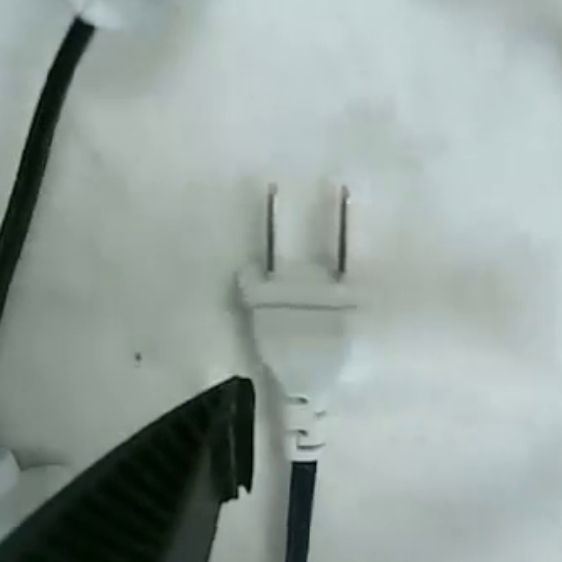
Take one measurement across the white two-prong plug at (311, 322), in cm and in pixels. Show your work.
Real size ≈ 2.0 cm
Opposite edges: (252, 327), (351, 320)
Apparent size = √((351 - 252)² + (327 - 320)²) = 99 px
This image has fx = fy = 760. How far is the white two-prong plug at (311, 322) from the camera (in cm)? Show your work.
Distance from the camera = focal length × real size / apparent size = 760 × 2.0 / 99 = 15.4 cm
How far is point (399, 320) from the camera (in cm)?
14.8
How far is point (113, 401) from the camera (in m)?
0.162
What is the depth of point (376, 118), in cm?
13.2
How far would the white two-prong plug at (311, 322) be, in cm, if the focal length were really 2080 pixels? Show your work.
Distance from the camera = focal length × real size / apparent size = 2080 × 2.0 / 99 = 42.0 cm
